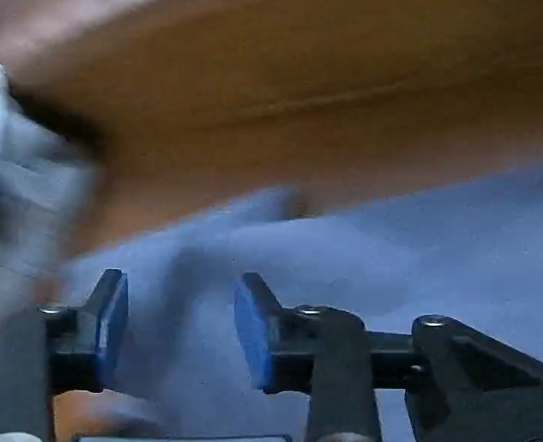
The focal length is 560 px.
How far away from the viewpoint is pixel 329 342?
9.1cm

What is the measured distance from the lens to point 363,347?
9.0cm

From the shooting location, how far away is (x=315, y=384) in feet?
0.254

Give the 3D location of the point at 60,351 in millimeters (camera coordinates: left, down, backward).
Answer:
(34, 22, -86)

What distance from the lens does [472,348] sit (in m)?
0.088

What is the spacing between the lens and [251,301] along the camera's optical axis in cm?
11.4

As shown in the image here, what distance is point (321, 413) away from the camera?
0.070 meters

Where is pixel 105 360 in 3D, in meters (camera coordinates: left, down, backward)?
(0.027, 0.024, -0.089)

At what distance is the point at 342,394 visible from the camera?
75 mm

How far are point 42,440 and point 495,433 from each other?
0.179 feet

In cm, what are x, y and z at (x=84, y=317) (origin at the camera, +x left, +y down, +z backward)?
(3.3, 1.8, -9.7)

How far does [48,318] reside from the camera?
0.092 metres

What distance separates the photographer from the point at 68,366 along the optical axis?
0.085 m
